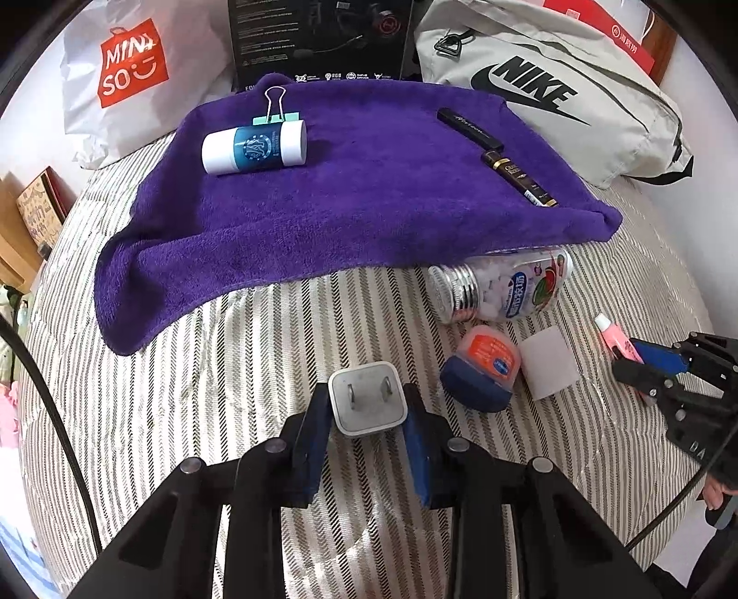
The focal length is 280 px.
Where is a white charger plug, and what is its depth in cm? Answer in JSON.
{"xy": [367, 401], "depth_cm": 10.1}
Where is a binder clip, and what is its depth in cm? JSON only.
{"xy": [276, 108], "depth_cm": 19.5}
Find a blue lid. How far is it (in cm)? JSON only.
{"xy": [480, 369], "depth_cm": 11.7}
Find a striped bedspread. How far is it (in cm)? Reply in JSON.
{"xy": [208, 369], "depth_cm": 12.9}
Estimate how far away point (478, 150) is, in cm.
21.5
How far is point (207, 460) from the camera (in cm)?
11.0
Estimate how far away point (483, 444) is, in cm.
12.0
